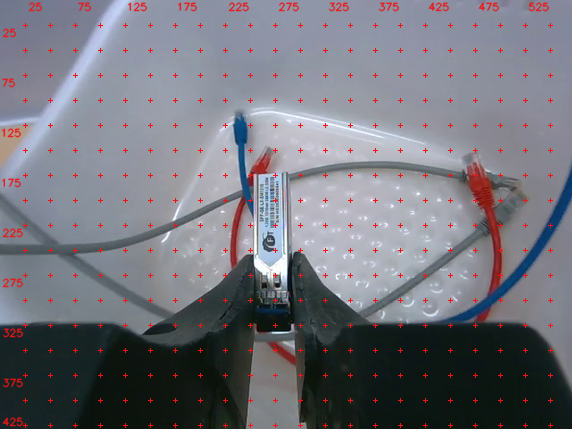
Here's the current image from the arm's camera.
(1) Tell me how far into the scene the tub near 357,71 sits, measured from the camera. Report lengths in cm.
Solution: Around 28.3 centimeters.
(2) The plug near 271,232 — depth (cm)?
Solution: Around 12.8 centimeters.
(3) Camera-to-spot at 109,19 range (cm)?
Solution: Around 22.9 centimeters.
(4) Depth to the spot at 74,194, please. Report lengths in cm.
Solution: Around 23.9 centimeters.
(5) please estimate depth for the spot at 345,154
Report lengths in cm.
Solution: Around 33.4 centimeters.
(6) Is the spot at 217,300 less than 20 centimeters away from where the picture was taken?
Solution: Yes.
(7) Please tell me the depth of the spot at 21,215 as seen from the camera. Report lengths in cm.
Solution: Around 20.9 centimeters.
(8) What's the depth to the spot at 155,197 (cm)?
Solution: Around 30.5 centimeters.
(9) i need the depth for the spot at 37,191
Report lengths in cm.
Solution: Around 21.8 centimeters.
